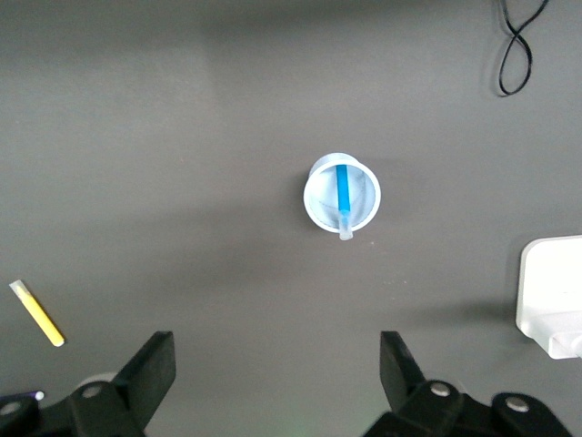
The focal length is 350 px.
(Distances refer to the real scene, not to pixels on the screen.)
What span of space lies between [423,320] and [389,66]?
1.310 feet

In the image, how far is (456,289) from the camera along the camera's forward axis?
0.56 m

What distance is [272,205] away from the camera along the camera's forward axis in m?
0.53

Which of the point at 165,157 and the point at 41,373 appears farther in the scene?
the point at 41,373

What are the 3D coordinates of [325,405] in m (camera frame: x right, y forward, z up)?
(0.058, 0.642, -0.340)

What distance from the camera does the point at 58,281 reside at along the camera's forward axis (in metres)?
0.58

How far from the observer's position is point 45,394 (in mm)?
652

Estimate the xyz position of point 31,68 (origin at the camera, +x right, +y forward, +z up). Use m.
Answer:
(-0.361, 0.480, 0.208)

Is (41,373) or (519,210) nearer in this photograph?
(519,210)

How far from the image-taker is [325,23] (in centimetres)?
45.3

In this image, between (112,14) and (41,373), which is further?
(41,373)

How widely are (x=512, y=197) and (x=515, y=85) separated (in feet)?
0.51

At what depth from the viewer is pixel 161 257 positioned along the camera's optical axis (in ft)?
1.84

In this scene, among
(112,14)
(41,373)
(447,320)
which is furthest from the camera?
(41,373)

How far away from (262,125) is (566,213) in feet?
1.53

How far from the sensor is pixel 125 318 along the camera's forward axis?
1.958 ft

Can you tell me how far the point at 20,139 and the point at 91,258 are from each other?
0.20 metres

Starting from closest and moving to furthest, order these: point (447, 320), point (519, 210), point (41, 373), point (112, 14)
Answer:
point (112, 14), point (519, 210), point (447, 320), point (41, 373)

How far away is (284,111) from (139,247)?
0.31 metres

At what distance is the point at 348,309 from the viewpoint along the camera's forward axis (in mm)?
580

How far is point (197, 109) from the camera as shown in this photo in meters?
0.49

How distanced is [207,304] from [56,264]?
254mm

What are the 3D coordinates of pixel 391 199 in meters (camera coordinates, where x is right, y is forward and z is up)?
(0.145, 0.521, 0.030)
